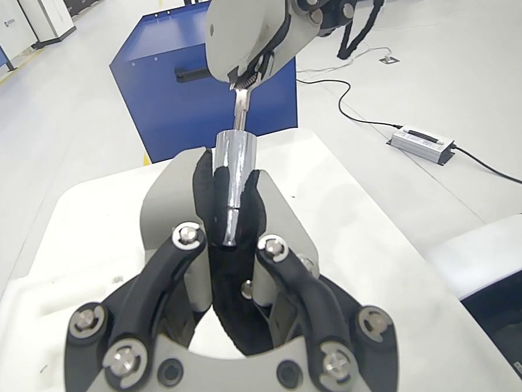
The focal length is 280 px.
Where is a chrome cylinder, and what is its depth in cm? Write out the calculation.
Pixel: (236, 146)
Edge pixels: (227, 246), (236, 130)
Apparent span = √((236 - 227)² + (246 - 130)²) = 116 px
Actual span ≈ 5.1 cm
Depth = focal length × actual span / apparent span = 280 × 5.1 / 116 = 12.3 cm
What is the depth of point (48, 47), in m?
5.226
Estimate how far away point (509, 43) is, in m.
2.203
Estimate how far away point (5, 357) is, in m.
0.324
